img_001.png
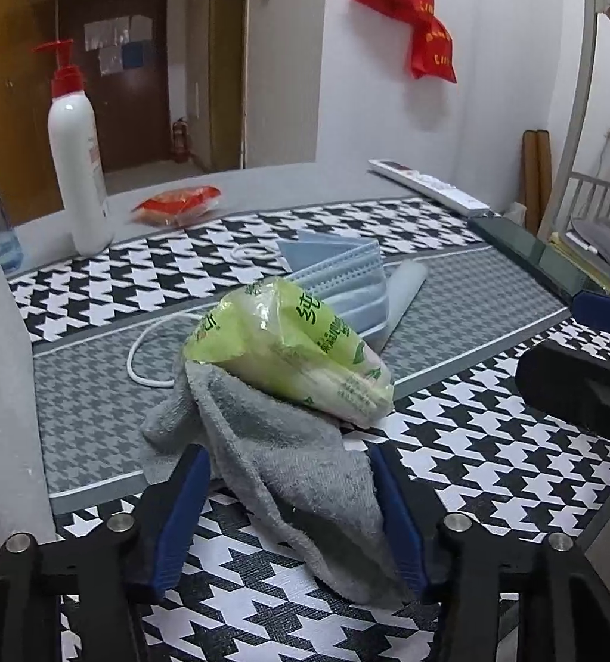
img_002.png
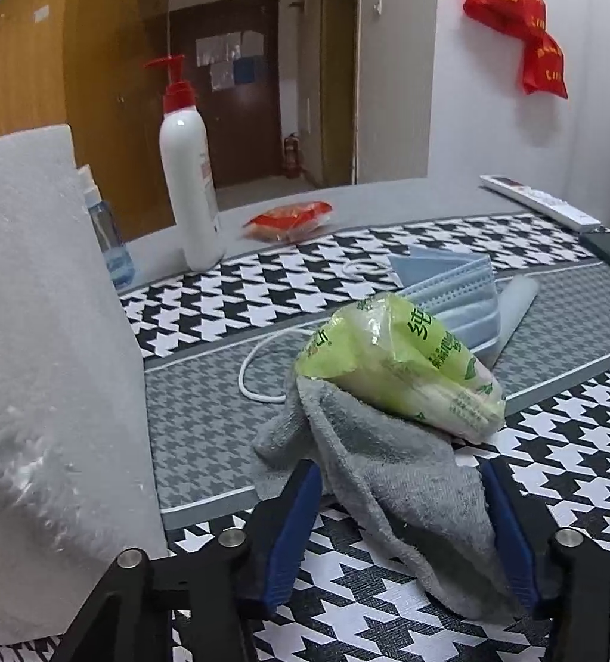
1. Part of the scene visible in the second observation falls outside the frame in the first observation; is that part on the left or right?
left
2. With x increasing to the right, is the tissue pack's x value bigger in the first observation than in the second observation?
no
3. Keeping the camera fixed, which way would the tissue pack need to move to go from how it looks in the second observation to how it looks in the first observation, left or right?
left
